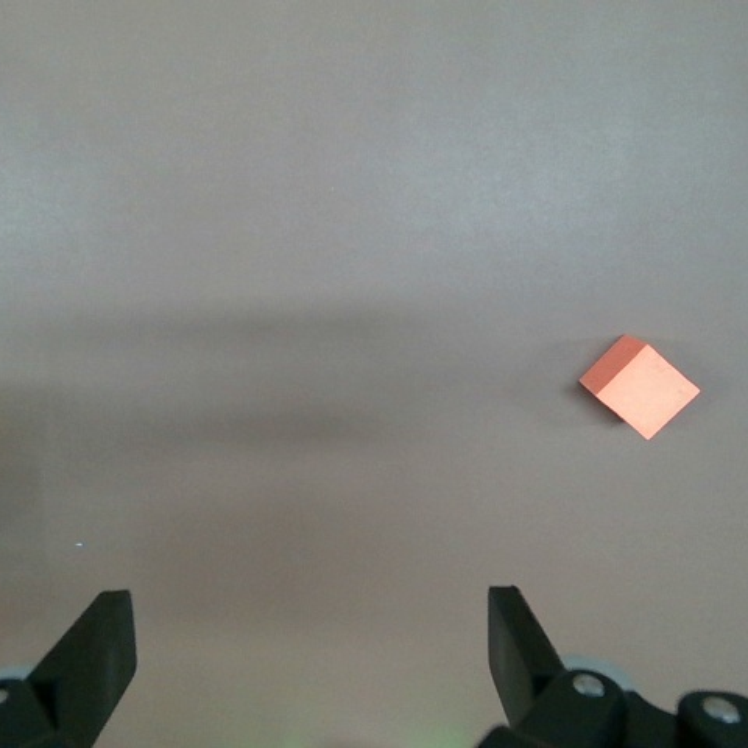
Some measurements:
Query: Up-down offset from the TCP line to the orange block near 635,381, per the wrist camera?
Result: Up by 0.016 m
Query: With respect to the gripper, is the orange block near 635,381 located on the left or on the right?
[A] right
[B] left
Result: [A] right
Query: how far do the fingers have to go forward to get to the orange block near 635,381
[A] 0.218 m
[B] 0.086 m
[C] 0.347 m
[D] 0.136 m
Result: [C] 0.347 m
